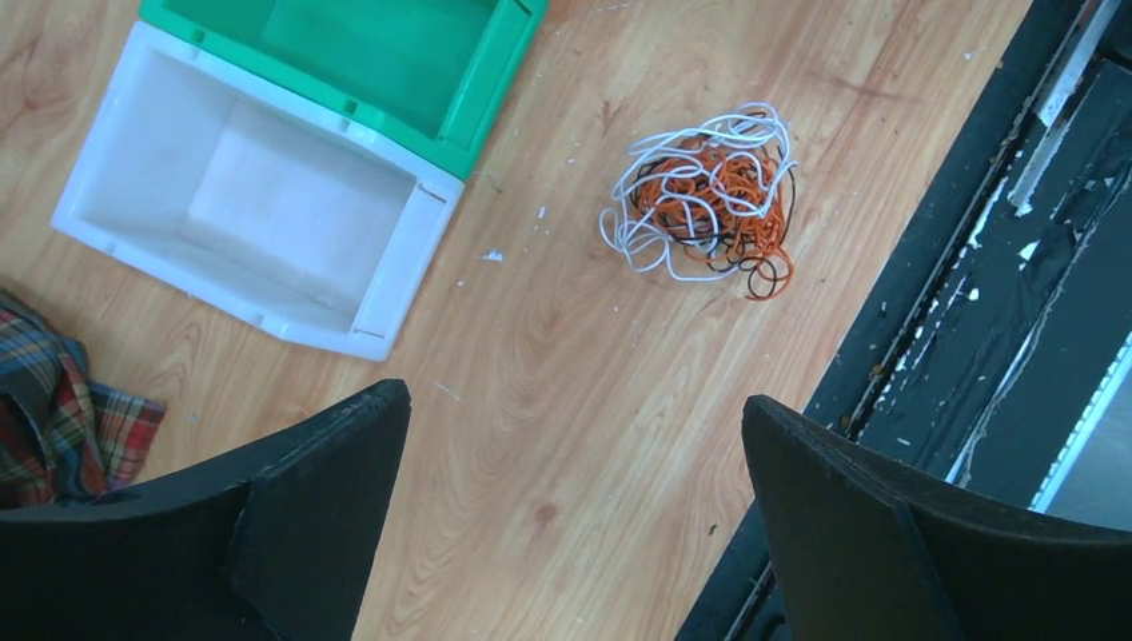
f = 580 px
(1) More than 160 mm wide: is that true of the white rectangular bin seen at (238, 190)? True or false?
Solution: False
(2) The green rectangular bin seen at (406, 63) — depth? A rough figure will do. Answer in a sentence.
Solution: The camera is separated from the green rectangular bin seen at (406, 63) by 37 cm.
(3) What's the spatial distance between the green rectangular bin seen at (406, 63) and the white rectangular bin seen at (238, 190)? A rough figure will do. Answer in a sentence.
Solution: The estimated distance from the white rectangular bin seen at (238, 190) to the green rectangular bin seen at (406, 63) is 14 cm.
